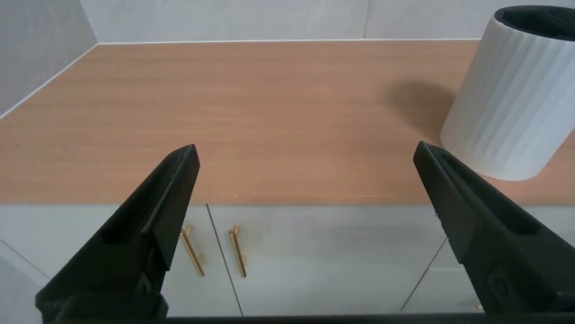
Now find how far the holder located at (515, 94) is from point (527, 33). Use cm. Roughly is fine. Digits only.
7
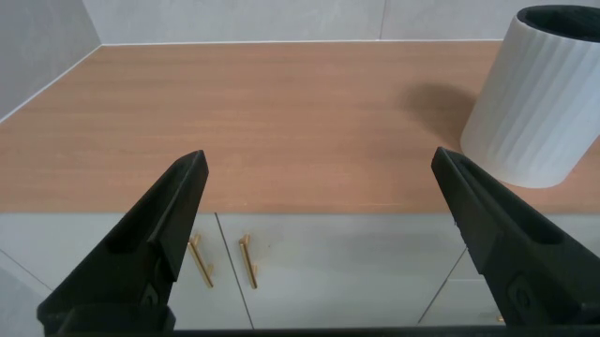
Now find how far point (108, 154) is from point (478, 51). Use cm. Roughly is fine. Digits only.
89
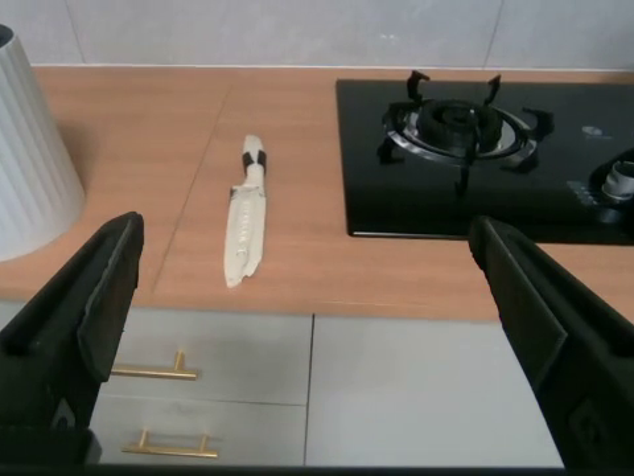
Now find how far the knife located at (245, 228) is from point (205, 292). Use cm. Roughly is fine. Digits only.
8
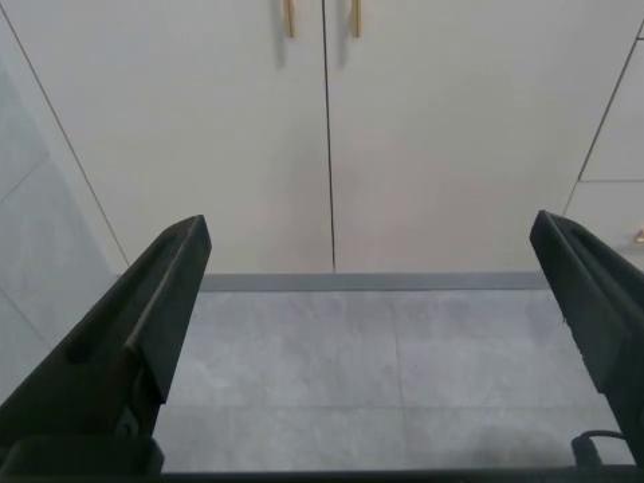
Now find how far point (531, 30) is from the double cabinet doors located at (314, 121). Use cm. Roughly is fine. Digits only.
32
